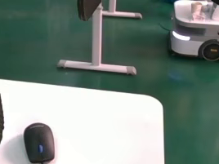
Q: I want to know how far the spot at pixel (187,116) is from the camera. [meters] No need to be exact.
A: 1.9
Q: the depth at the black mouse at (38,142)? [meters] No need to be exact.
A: 0.7
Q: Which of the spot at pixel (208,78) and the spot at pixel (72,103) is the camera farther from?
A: spot at pixel (208,78)
